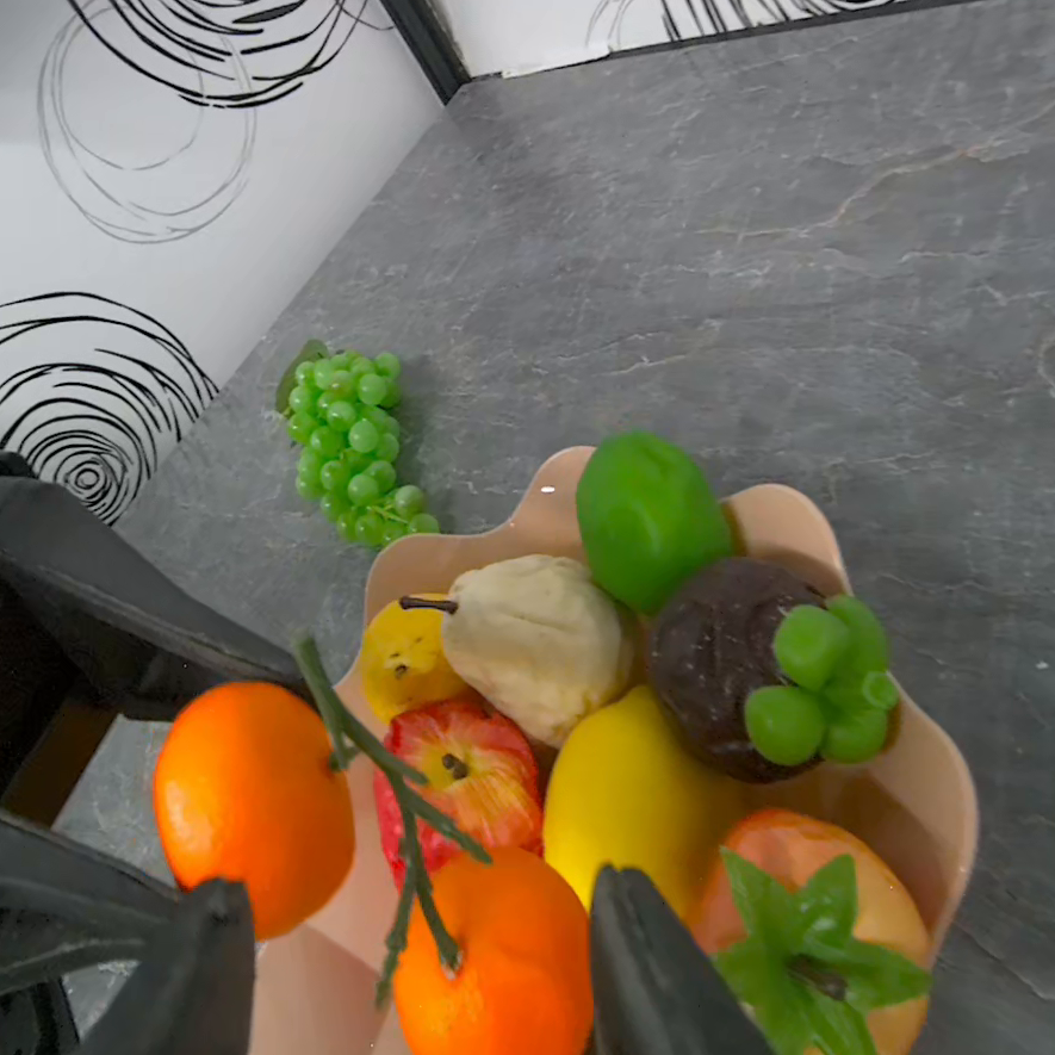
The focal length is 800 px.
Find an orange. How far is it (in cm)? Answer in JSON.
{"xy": [254, 806], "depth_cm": 13.6}
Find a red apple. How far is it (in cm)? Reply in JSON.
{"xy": [453, 742], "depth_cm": 28.8}
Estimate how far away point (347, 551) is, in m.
0.498
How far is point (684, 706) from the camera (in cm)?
23.3
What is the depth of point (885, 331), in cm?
36.4
